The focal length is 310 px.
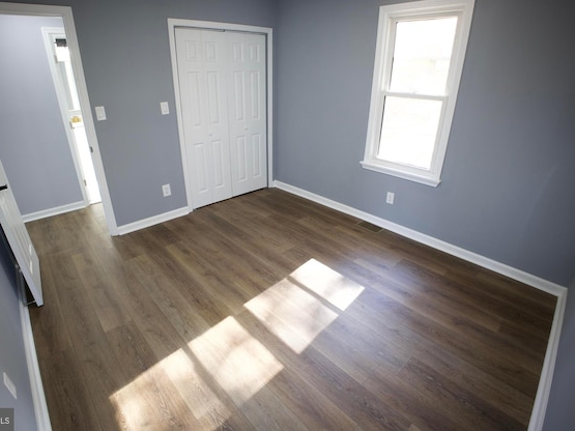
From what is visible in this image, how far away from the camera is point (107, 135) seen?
2947mm

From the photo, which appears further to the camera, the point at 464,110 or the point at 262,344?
the point at 464,110

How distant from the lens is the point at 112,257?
2906mm

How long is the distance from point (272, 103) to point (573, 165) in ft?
10.6

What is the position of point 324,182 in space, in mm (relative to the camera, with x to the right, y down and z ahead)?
(479, -422, 4030)

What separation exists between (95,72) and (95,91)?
168 millimetres

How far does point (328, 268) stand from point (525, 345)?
4.75ft

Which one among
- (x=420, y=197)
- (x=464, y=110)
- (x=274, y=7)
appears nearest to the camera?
(x=464, y=110)

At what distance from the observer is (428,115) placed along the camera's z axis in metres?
2.96

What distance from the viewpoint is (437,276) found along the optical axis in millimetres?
2777

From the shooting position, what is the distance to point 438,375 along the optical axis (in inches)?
74.2

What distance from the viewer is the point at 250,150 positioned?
4.32m

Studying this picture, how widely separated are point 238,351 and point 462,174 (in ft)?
7.92

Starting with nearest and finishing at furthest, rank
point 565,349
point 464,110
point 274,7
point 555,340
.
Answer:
1. point 565,349
2. point 555,340
3. point 464,110
4. point 274,7

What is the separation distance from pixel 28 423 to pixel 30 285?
1166mm

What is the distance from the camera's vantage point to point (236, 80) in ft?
12.5

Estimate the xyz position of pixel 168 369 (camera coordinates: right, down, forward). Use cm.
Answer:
(-73, 94, 185)

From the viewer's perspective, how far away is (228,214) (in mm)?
3814

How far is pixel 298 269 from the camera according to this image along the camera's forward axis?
111 inches

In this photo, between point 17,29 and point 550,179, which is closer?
point 550,179

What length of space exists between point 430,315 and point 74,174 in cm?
412

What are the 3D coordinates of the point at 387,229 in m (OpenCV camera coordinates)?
(1.12, 0.16, 3.51)
